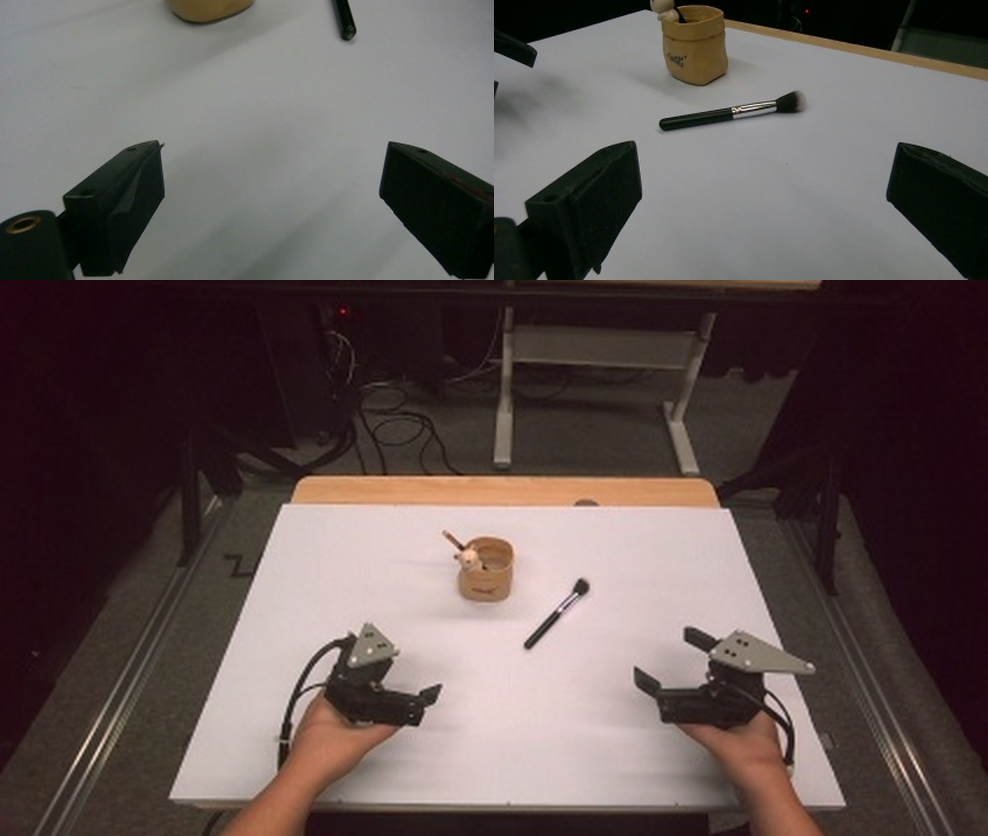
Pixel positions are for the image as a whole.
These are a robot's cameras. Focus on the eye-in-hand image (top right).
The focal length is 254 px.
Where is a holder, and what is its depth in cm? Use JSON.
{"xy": [695, 48], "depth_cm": 29.1}
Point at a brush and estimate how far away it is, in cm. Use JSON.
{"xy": [732, 111], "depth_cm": 25.6}
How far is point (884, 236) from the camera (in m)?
0.161
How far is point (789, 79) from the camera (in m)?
0.324
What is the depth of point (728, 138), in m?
0.242
